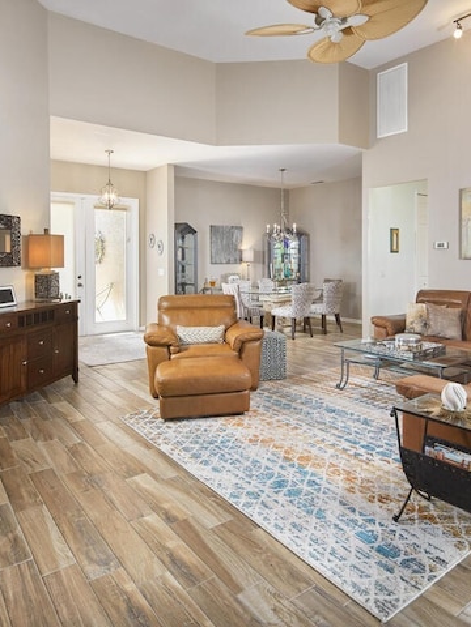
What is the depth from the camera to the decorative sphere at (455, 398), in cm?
233.4
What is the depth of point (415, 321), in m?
5.590
